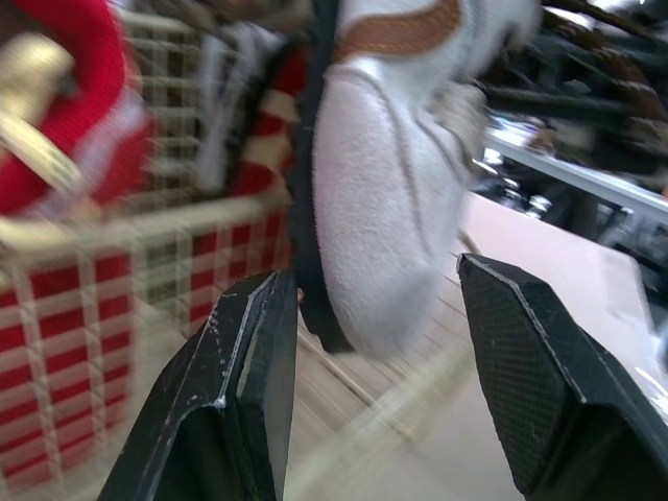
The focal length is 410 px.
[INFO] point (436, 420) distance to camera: 27 cm
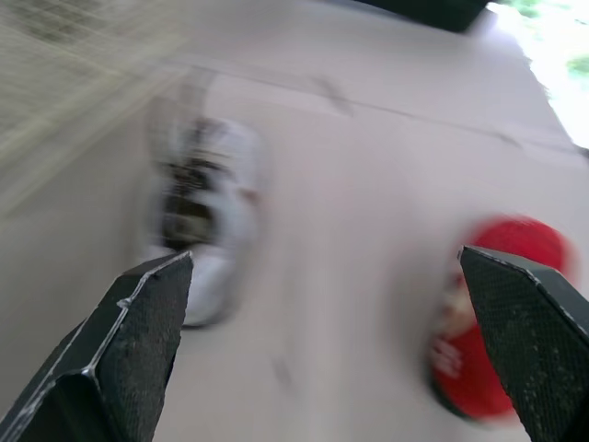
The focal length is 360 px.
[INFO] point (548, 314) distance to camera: 7 cm
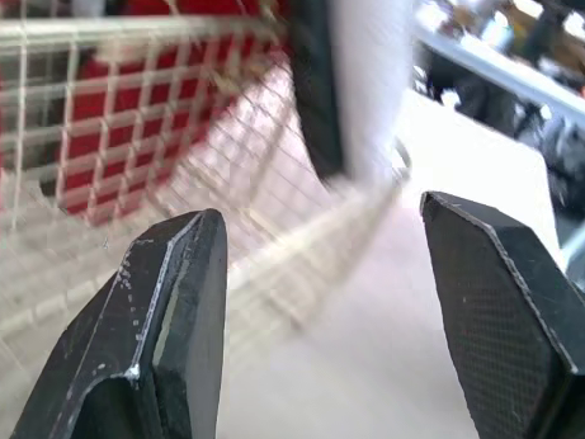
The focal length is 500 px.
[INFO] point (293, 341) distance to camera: 28 cm
